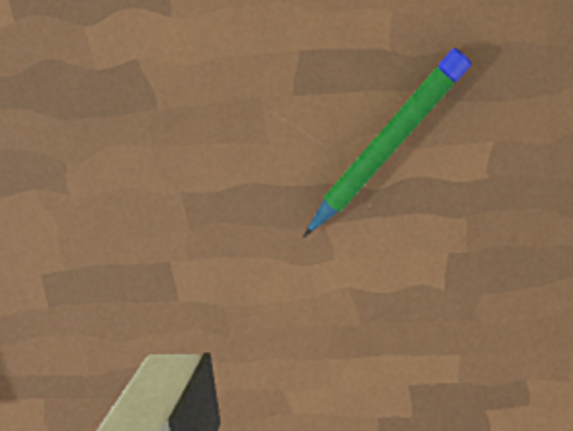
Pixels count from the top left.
Between the surface at column 10, row 294 and the surface at column 313, row 27, the one more in the foreground is the surface at column 313, row 27.
In camera coordinates, the pen at column 391, row 136 has a depth of 24.9 centimetres.
In this image, the depth of the surface at column 305, row 240 is roughly 28.3 centimetres.
The picture puts the surface at column 60, row 361 at a depth of 32.5 centimetres.
Out of the surface at column 244, row 317 and the surface at column 499, row 150, closest to the camera is the surface at column 499, row 150.
Looking through the camera, the surface at column 89, row 326 is about 31.5 centimetres away.
